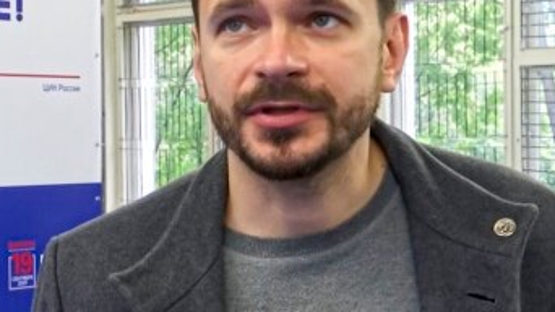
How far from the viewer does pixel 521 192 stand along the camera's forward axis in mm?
1671

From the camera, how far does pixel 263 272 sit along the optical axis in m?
1.58

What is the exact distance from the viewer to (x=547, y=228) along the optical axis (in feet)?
5.35

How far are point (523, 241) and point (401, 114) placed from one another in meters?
6.38

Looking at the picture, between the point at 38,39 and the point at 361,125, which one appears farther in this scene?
the point at 38,39

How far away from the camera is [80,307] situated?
5.10 ft

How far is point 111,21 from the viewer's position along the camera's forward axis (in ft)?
30.6

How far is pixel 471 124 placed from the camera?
297 inches

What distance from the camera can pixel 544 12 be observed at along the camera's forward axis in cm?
717

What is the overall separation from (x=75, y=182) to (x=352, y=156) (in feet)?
5.19

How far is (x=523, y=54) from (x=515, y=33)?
0.49ft

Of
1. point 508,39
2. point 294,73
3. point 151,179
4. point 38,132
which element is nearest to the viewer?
point 294,73

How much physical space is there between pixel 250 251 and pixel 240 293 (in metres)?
0.07

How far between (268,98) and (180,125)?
7.68 meters

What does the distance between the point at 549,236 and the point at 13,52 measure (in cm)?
172

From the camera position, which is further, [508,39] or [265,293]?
[508,39]

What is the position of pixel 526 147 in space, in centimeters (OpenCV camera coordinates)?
(164, -6, 726)

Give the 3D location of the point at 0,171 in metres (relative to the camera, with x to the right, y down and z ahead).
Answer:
(-0.74, 0.04, 2.85)

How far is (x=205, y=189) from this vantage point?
5.38ft

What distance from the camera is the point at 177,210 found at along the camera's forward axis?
5.34ft

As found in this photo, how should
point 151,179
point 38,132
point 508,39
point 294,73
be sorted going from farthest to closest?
point 151,179, point 508,39, point 38,132, point 294,73

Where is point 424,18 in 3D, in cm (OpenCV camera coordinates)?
(104, -98, 779)
